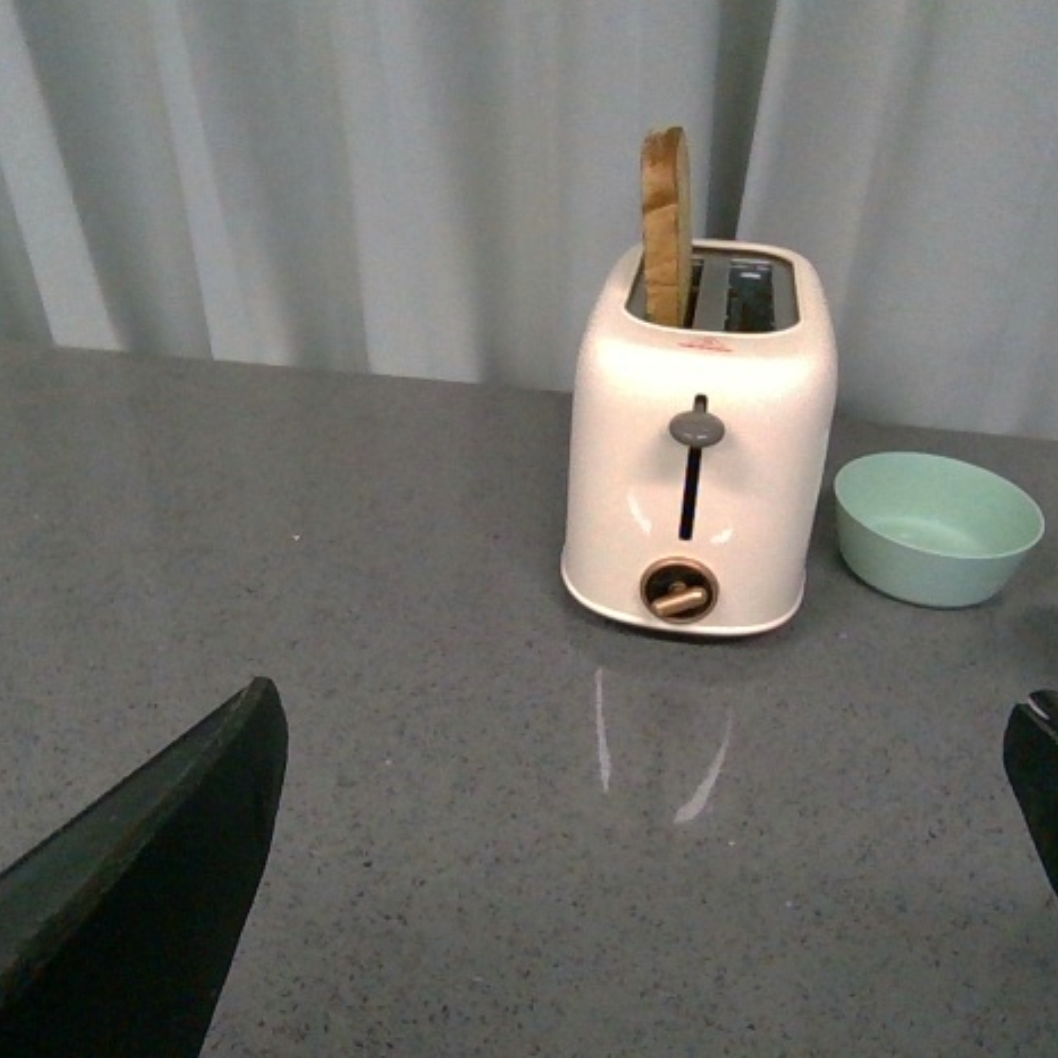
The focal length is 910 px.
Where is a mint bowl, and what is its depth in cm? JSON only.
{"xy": [934, 527], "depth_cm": 59.3}
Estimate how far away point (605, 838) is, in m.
0.38
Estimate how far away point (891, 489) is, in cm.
59.8
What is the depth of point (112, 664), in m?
0.47
